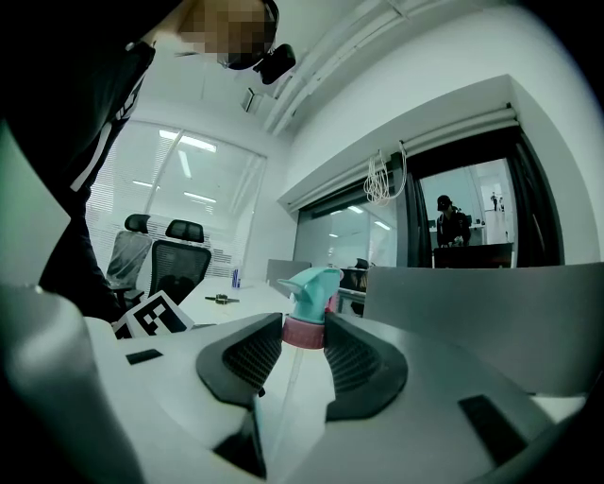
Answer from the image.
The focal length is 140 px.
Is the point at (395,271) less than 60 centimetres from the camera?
yes
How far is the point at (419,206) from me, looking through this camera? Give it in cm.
71.4 centimetres
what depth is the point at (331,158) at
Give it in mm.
930 millimetres
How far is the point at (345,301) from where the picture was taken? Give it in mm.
1525 millimetres
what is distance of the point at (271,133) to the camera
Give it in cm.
173.9 centimetres
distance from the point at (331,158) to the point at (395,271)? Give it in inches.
35.8 inches
